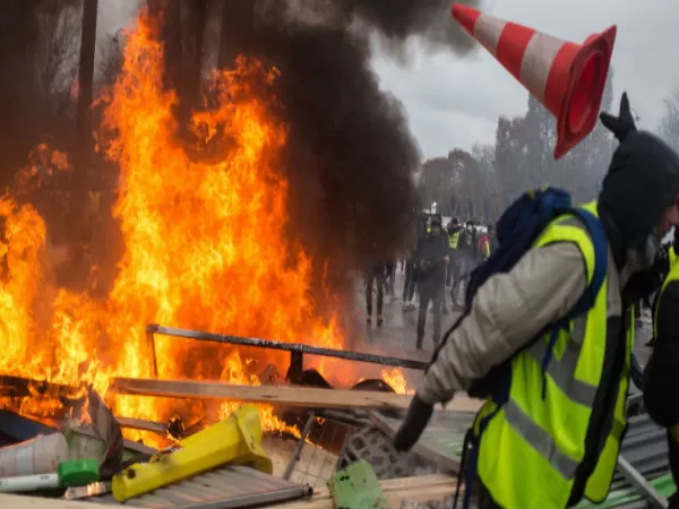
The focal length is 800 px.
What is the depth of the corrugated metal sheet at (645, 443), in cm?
477.0
